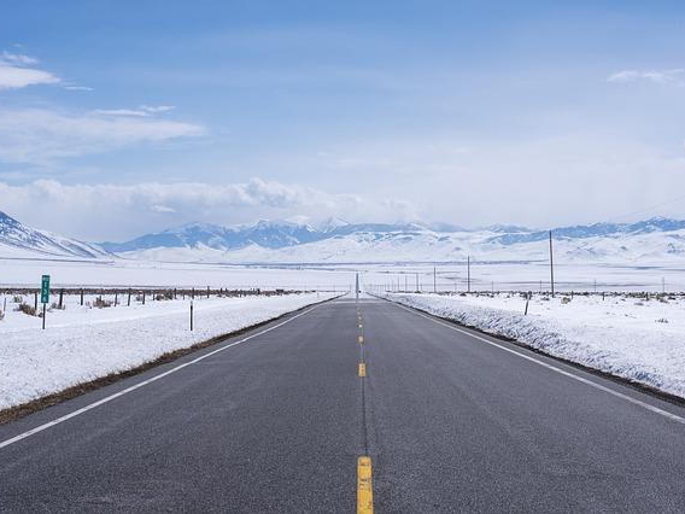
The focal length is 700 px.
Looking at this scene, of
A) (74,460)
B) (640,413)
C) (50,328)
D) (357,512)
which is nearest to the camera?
(357,512)

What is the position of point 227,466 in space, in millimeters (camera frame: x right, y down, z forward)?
(-1097, 1997, 6663)

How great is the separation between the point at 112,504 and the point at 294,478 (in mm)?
1541

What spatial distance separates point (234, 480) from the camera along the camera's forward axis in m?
6.16

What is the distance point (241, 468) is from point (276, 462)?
1.21ft

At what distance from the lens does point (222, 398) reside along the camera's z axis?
1065cm

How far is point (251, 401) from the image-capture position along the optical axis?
10395 millimetres

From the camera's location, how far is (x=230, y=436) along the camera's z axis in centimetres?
797

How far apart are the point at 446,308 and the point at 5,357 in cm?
3149

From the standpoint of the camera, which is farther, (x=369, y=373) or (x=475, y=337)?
(x=475, y=337)

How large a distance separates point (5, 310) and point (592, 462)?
3481cm

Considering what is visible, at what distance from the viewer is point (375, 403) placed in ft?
32.8

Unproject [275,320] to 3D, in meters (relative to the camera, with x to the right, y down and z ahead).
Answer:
(-3.35, 3.18, 34.98)

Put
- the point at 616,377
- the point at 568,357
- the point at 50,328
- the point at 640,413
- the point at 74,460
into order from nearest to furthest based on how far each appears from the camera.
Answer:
the point at 74,460 < the point at 640,413 < the point at 616,377 < the point at 568,357 < the point at 50,328

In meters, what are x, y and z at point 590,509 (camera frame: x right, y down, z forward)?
(1.91, 1.95, 5.34)

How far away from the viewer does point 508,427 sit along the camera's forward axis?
27.3 ft

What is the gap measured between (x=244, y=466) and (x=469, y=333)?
60.6 ft

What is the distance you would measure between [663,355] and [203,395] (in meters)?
9.40

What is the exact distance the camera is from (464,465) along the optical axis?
6611 millimetres

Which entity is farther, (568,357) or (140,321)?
(140,321)

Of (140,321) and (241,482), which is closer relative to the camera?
(241,482)

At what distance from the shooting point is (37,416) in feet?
31.3

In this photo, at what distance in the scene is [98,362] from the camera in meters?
14.7
